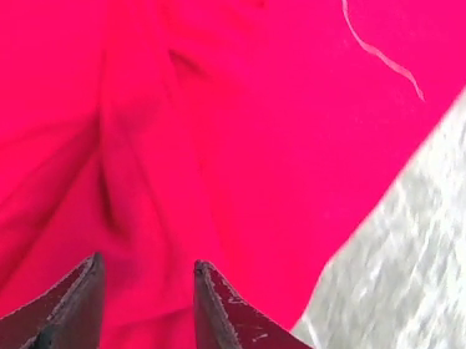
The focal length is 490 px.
Tell me whether the jaws would still fall short of the red cloth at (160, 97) once pushed 8 inches along their axis.
Answer: No
Would the tool's pointing direction hit within 0.9 inches of the red cloth?
Answer: Yes
